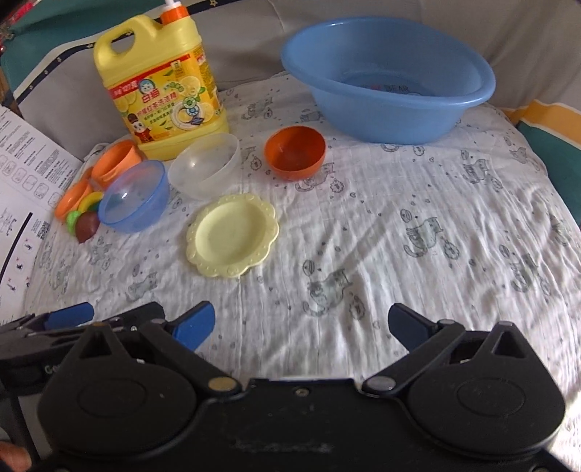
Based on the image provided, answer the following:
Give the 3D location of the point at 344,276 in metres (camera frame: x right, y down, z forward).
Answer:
(0.036, 0.030, 0.221)

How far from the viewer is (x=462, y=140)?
11.27 inches

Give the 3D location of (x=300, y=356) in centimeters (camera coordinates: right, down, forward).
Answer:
(0.0, 8.7, 19.0)

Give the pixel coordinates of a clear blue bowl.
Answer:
[134, 196]

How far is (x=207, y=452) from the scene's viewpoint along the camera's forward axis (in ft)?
0.117

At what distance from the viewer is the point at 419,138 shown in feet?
0.907

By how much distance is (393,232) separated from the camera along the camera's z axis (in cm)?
23.5

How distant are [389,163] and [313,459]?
29.4cm

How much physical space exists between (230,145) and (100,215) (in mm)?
182

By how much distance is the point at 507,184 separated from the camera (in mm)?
244

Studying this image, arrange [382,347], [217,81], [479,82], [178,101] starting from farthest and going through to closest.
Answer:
[217,81]
[178,101]
[479,82]
[382,347]

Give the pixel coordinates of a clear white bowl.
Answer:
(205, 163)

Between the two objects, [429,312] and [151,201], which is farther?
[151,201]

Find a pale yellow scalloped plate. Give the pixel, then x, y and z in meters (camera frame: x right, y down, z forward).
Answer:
(232, 234), at (-0.067, -0.005, 0.263)

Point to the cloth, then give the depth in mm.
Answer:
(436, 236), 225 mm

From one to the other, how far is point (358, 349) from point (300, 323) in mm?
50

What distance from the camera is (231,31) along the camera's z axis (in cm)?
34.5

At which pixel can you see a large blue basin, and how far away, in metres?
(389, 76), 0.371 metres

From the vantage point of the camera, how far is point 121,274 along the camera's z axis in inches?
10.17

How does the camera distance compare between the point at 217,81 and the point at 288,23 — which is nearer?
the point at 288,23

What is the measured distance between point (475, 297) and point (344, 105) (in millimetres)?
223

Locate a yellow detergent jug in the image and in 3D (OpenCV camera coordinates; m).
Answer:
[163, 84], at (-0.169, -0.193, 0.261)

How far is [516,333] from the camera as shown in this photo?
6.7 centimetres
